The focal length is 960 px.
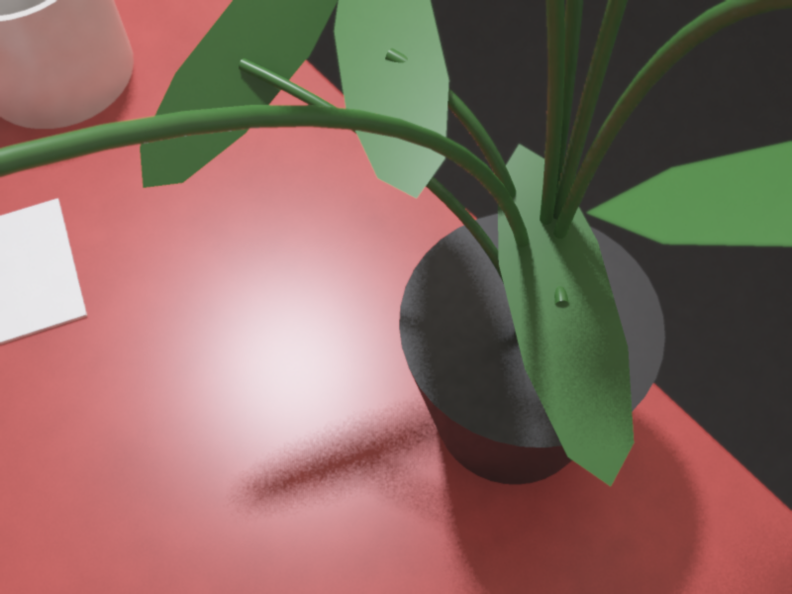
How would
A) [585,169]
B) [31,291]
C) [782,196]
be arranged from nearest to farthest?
1. [782,196]
2. [585,169]
3. [31,291]

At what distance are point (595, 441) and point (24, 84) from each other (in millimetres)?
343

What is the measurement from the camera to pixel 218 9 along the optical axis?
53.5 cm

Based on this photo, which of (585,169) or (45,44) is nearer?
(585,169)

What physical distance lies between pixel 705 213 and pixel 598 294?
6.37 inches

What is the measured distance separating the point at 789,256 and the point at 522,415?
4.192 ft

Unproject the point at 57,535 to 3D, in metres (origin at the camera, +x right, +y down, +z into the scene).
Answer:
(-0.139, 0.098, 0.395)

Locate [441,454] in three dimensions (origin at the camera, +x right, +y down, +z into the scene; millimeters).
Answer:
(19, 67, 408)

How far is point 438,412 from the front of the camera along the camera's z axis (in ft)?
1.099

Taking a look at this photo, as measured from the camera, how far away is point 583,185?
25.0cm

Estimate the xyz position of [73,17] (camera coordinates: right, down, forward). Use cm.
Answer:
(-15.1, -13.1, 45.0)

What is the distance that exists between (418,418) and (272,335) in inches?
3.04

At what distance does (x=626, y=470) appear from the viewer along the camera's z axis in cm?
40.3

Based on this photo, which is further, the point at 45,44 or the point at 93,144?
the point at 45,44

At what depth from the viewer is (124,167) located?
0.484 m

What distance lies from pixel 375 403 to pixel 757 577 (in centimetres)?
17.0

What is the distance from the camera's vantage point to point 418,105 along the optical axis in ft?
0.847

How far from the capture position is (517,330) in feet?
0.896

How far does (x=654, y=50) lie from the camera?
1.674m

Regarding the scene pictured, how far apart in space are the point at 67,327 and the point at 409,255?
161 millimetres

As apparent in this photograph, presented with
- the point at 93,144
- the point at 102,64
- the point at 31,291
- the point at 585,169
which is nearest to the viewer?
the point at 93,144

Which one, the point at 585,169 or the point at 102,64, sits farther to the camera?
the point at 102,64

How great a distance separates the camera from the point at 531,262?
0.279 m
